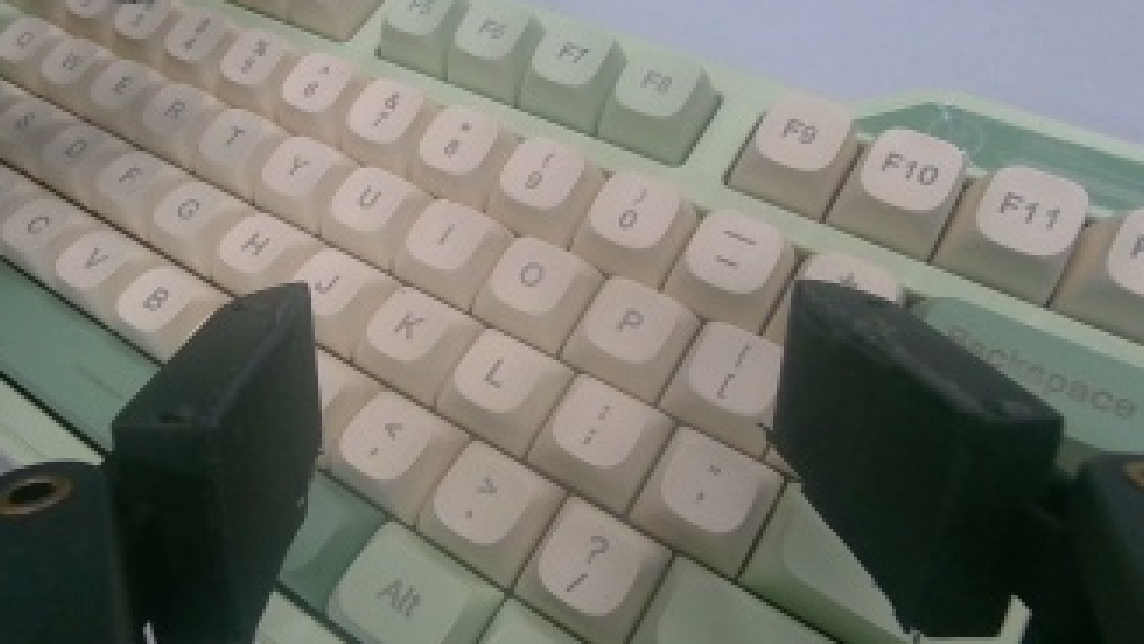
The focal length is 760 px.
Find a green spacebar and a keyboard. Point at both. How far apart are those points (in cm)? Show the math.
Green spacebar: at (68, 362), depth ≈ 14.2 cm
Keyboard: at (544, 197), depth ≈ 13.9 cm
Gap across the image ≈ 9.4 cm
Depth gap = 14.2 − 13.9 = 0.3 cm
Total distance = √(gap across the image² + depth gap²) = √(9.4² + 0.3²) = 9.4 cm
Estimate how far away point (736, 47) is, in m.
0.203
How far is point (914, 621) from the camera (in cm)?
7.2
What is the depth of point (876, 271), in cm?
12.1
